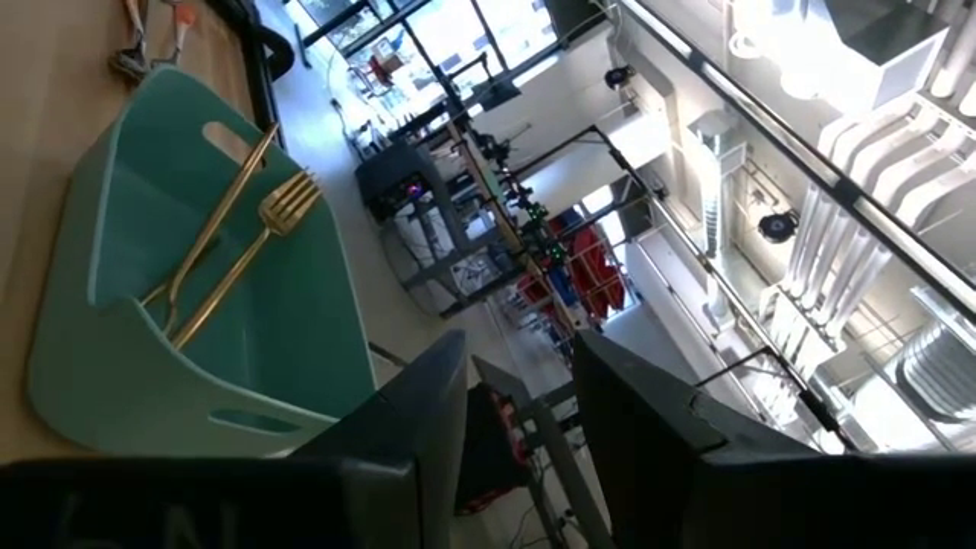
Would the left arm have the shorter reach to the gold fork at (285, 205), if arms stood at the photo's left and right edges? yes
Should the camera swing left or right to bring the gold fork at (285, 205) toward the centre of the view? left
